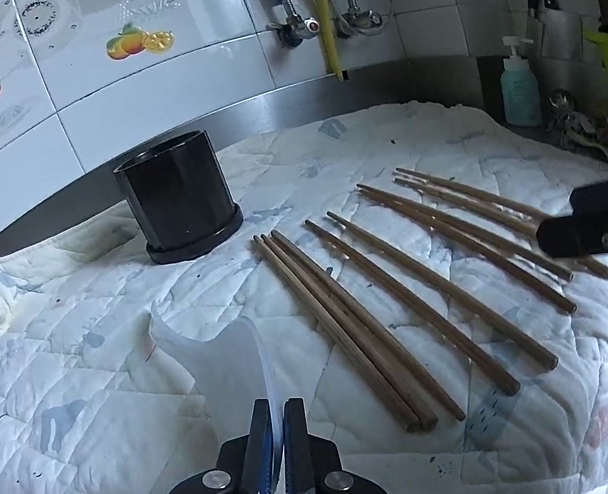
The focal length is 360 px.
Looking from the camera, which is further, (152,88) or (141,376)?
(152,88)

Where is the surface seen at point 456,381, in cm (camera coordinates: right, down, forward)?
(7.5, 6.2, 15.3)

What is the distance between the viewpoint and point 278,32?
543mm

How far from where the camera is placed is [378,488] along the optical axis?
69mm

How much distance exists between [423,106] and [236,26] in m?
0.356

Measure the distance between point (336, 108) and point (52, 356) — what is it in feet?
1.881

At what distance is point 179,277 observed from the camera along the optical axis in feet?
1.053

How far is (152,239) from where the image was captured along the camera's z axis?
0.353m

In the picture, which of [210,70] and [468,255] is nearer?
[468,255]

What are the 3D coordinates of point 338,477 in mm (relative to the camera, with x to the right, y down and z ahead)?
(9, 54, 73)

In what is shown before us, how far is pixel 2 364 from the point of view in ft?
0.914

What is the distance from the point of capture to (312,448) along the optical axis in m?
0.087

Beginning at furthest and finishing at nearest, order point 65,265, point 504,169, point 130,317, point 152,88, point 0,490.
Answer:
1. point 152,88
2. point 65,265
3. point 504,169
4. point 130,317
5. point 0,490

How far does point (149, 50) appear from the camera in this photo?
0.449 m

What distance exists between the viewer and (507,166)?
35.5 cm

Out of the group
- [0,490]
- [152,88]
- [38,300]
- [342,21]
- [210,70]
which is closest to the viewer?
[0,490]

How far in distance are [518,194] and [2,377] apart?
0.547 metres

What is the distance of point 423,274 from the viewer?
22.7cm

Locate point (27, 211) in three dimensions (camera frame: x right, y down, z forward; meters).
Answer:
(-0.401, -0.075, 0.413)

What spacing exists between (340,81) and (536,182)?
1.347ft

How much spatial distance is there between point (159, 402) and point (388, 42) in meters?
0.764

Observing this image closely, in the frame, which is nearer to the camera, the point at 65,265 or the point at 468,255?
the point at 468,255

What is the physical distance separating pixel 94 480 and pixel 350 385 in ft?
0.511
